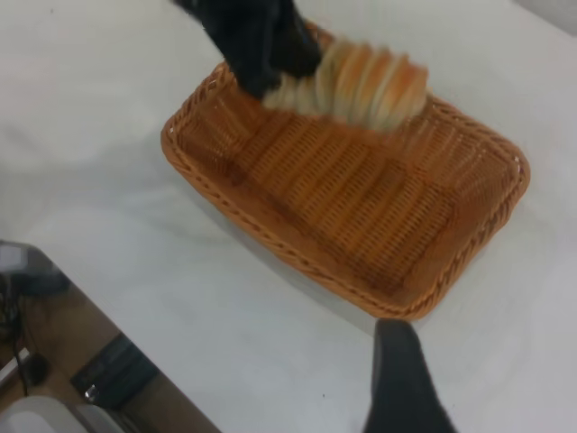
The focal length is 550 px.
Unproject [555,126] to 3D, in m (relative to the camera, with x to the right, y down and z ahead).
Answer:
(0.287, -0.099, 0.585)

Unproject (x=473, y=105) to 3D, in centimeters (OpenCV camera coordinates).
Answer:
(20.7, -12.5, 60.2)

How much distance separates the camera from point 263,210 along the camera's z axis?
1.799 feet

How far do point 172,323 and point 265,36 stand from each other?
0.301m

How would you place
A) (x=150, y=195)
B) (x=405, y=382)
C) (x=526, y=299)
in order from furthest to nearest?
(x=150, y=195), (x=526, y=299), (x=405, y=382)

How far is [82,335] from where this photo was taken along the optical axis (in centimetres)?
141.0

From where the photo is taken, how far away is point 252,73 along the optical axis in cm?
37.6

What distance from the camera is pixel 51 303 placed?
1.448 m

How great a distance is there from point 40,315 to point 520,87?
50.47 inches

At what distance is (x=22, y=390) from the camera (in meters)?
1.350

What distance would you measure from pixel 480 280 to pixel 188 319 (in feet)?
0.935

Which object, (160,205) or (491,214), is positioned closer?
(491,214)

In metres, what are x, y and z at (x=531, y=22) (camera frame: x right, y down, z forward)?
(0.283, -0.227, 0.634)

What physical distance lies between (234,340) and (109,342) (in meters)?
0.946

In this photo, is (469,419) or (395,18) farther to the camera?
(395,18)

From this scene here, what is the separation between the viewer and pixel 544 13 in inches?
25.11

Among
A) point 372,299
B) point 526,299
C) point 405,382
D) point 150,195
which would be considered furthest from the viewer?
point 150,195

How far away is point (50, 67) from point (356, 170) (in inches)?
15.36

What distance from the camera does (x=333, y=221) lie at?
55.1 centimetres

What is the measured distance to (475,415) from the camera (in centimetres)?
48.9

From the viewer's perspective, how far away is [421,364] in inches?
4.10

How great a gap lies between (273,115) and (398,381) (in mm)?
523

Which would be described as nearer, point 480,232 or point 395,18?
point 480,232
